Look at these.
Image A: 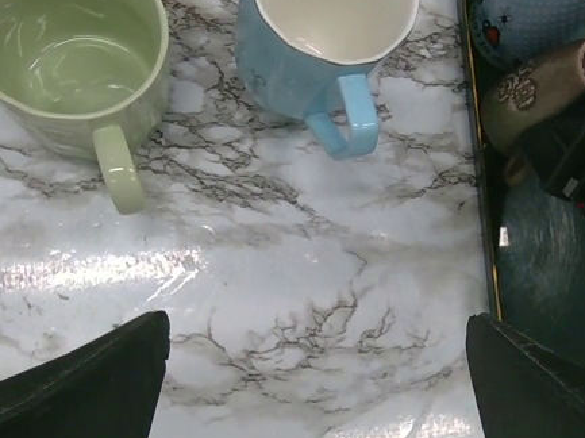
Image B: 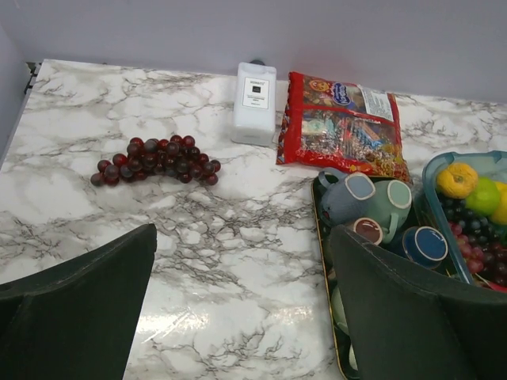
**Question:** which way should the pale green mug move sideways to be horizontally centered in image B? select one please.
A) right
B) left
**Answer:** B

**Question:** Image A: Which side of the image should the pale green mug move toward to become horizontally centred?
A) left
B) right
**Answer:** B

